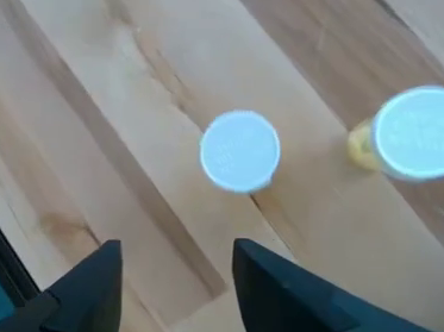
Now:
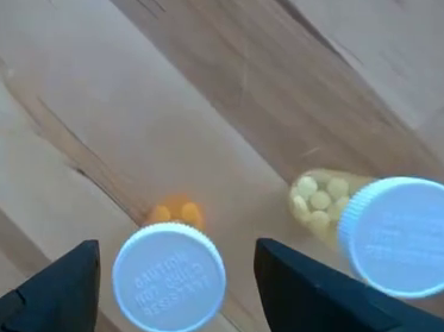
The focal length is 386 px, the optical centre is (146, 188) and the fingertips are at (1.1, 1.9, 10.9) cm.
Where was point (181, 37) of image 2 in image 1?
[273, 8]
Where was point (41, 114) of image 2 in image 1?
[157, 62]
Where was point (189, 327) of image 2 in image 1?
[248, 187]
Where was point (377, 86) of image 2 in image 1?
[439, 53]
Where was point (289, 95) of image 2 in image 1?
[358, 57]
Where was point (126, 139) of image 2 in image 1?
[219, 84]
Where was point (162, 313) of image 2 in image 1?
[232, 172]
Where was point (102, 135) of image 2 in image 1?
[202, 79]
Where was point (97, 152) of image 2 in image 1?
[195, 92]
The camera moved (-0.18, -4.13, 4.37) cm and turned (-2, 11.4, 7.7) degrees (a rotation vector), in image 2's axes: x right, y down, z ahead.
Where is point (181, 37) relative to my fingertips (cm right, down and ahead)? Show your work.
Match in image 1: (273, 8)
Lens distortion: small
With the camera's turn undone = (273, 8) rotated by (2, -11.4, -7.7) degrees = (169, -12)
Parallax in y = -12 - 37 = -49 px
Pixels from centre = -12 - 188 = -200 px
Depth = (focal length × move down - pixels from centre × move ahead) / parallax = (386 × (-4.13) - (-200) × 4.37) / (-49) = (-1594.18 - (-874)) / (-49) = -720.18 / (-49) = 14.7 cm
Right of the camera = (x - centre x) × depth / focal length = (181 - 146) × 14.7 / 386 = 1.3 cm
Down from the camera = (y - centre y) × depth / focal length = (37 - 188) × 14.7 / 386 = -5.8 cm
From the fingertips = (right, down, depth) - fingertips = (1.3, -5.8, 14.7) - (1.1, 1.9, 10.9) = (0.2, -7.7, 3.8) cm
If I closed now, would that point be between the fingertips? no
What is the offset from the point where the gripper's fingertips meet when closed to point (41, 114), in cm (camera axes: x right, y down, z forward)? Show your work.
Match in image 1: (157, 62)
Lens distortion: small
With the camera's turn undone = (157, 62) rotated by (2, -11.4, -7.7) degrees = (61, 49)
Parallax in y = 49 - 114 = -65 px
Pixels from centre = 49 - 188 = -139 px
Depth = (focal length × move down - pixels from centre × move ahead) / parallax = (386 × (-4.13) - (-139) × 4.37) / (-65) = (-1594.18 - (-607.43)) / (-65) = -986.75 / (-65) = 15.2 cm
Right of the camera = (x - centre x) × depth / focal length = (41 - 146) × 15.2 / 386 = -4.1 cm
Down from the camera = (y - centre y) × depth / focal length = (114 - 188) × 15.2 / 386 = -2.9 cm
From the fingertips = (right, down, depth) - fingertips = (-4.1, -2.9, 15.2) - (1.1, 1.9, 10.9) = (-5.2, -4.8, 4.3) cm
If I closed now, would that point be between the fingertips? no
